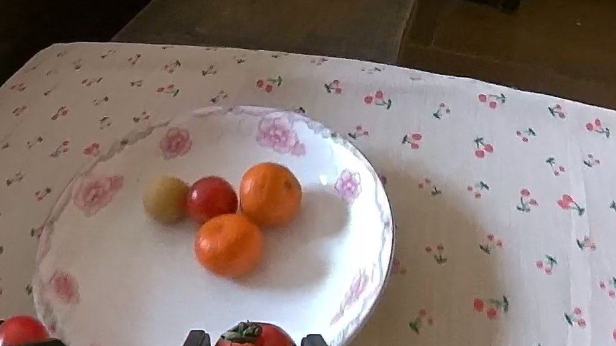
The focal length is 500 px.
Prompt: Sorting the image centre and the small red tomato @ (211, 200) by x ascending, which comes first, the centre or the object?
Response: The object

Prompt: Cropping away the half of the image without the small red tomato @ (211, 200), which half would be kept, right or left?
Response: Left

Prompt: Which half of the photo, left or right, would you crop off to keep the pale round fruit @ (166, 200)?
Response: Right

